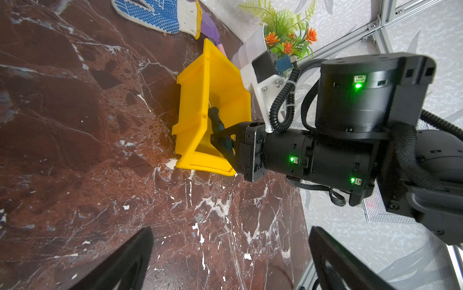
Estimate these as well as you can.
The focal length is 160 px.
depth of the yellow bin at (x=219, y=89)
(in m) The depth of the yellow bin at (x=219, y=89) is 0.327 m.
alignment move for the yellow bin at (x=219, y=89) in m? Along its own axes, the gripper should go toward the yellow bin at (x=219, y=89) by 0.022 m to the left and 0.033 m up.
